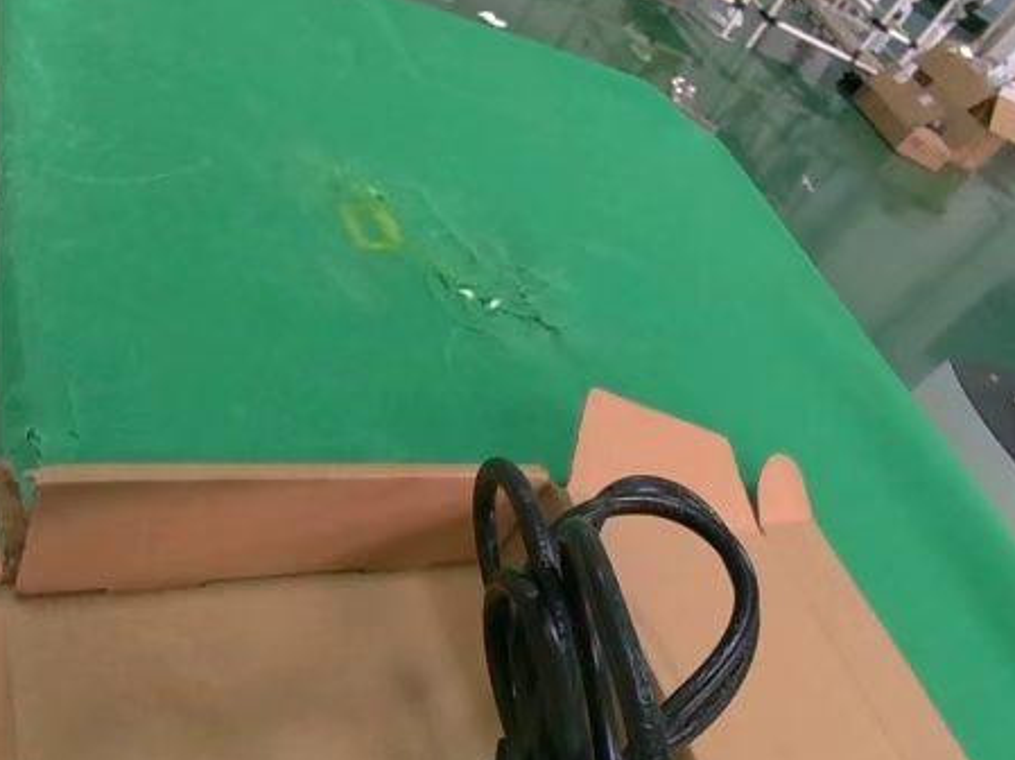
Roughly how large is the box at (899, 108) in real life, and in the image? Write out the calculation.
True size ~ 55.4 cm
Opposite edges: (870, 79), (948, 157)
Size in the image = sqrt((948 - 870)**2 + (157 - 79)**2) = 110 px
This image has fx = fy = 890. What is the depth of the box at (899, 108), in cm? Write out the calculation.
Depth = focal length * true size / size in the image = 890 * 55.4 / 110 = 448.2 cm
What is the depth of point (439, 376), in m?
0.419
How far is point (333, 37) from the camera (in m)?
0.586
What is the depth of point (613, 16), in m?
3.671
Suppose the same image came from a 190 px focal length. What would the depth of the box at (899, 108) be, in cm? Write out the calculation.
Depth = focal length * true size / size in the image = 190 * 55.4 / 110 = 95.7 cm
